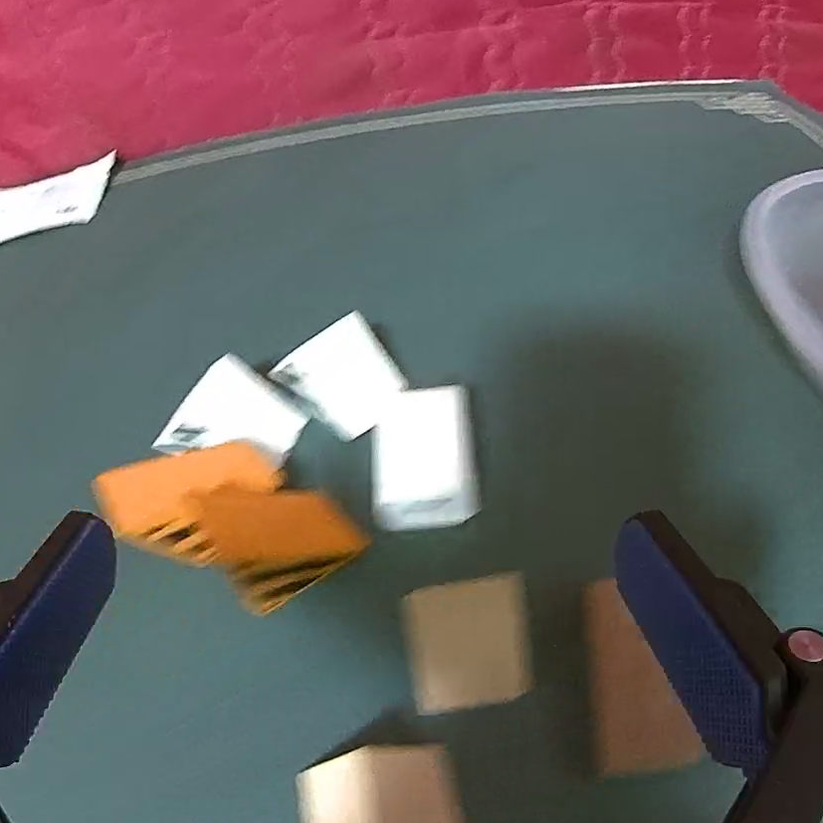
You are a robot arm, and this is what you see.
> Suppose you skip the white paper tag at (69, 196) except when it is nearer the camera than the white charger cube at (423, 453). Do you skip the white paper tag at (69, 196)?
yes
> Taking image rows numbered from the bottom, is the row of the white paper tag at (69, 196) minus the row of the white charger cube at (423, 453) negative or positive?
positive
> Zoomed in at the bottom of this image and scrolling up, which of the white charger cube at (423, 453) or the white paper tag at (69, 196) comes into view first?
the white charger cube
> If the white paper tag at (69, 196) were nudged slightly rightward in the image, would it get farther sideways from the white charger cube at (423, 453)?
no
